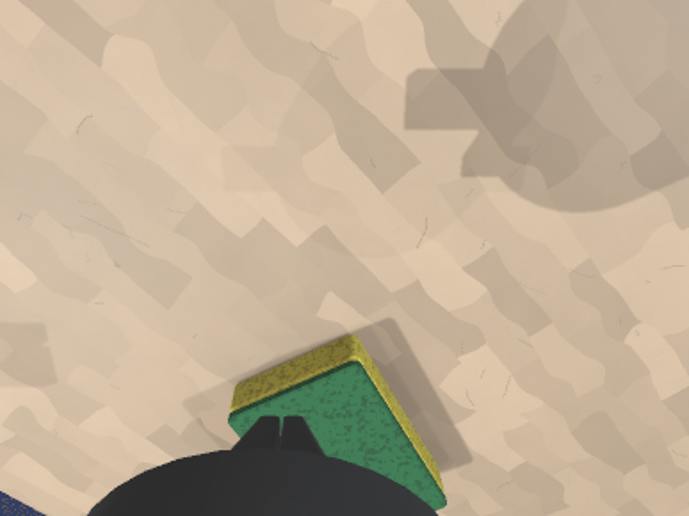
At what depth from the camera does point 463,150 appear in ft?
0.761

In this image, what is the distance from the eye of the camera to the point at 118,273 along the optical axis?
0.250 metres

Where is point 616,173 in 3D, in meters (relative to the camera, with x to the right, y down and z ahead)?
(0.118, -0.036, 0.240)

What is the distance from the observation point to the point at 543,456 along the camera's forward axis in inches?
12.49

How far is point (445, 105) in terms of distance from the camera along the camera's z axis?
22.3cm

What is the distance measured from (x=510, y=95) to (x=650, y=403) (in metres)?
0.196

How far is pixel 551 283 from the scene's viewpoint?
0.264 m

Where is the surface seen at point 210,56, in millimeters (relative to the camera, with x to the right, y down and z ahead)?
(-52, -78, 210)

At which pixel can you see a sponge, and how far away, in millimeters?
(344, 413), 259 millimeters

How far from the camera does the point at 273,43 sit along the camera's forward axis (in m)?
0.209

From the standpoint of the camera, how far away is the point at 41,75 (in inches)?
8.26

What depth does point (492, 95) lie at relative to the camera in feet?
0.730
